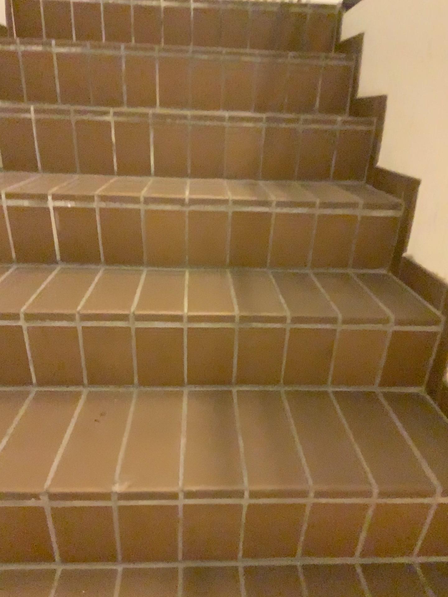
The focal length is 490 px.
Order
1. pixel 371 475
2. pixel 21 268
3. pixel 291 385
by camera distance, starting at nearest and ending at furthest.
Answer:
pixel 371 475
pixel 291 385
pixel 21 268

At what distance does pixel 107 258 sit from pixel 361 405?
0.68 meters

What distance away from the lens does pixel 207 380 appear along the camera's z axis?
1.05m

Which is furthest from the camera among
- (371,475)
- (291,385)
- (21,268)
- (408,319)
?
(21,268)

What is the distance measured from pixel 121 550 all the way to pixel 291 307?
1.78 ft

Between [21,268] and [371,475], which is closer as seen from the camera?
[371,475]

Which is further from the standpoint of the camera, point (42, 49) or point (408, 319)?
point (42, 49)

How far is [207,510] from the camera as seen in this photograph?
82 centimetres

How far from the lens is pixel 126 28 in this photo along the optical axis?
1.73 m

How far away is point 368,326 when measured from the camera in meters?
0.98

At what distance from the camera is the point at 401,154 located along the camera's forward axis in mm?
1232

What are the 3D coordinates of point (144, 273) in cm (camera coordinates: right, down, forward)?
(-19, -5, 118)

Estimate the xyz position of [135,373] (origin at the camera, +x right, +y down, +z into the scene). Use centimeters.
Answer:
(-18, 17, 103)

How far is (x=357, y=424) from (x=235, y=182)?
0.68 meters

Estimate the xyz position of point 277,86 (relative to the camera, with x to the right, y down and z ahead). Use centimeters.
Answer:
(18, -66, 158)

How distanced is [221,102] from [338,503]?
1237mm

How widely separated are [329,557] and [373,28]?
140 centimetres

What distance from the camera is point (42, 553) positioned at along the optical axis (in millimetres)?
834

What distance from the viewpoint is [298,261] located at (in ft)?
4.07

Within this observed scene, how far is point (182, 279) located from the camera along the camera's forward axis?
3.76ft

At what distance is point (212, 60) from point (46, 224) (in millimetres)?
805

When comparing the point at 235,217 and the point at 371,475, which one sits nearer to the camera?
the point at 371,475

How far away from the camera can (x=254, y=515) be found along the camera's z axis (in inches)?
32.7
